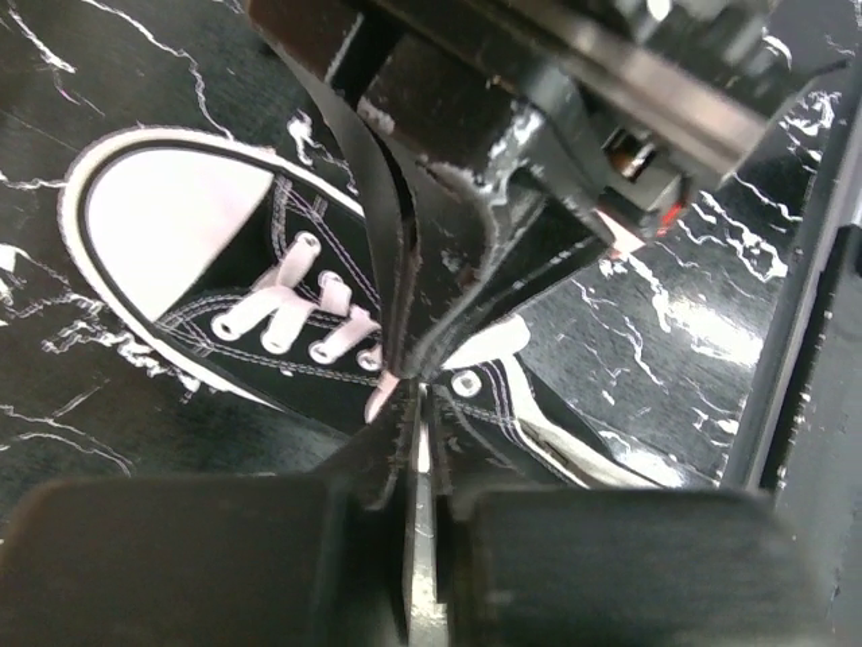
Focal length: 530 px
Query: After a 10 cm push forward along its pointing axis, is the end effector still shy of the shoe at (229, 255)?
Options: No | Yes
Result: No
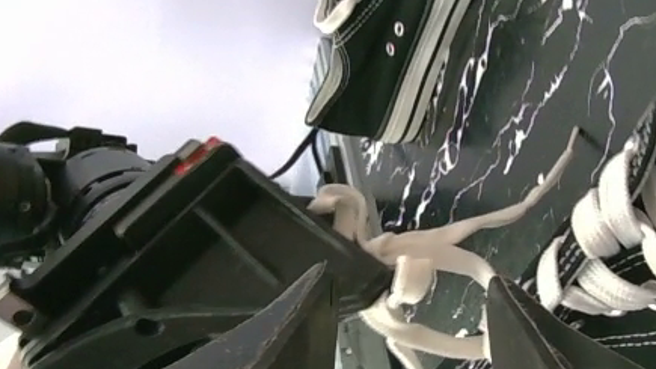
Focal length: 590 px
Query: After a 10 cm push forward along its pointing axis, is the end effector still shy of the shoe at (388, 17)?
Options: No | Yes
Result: Yes
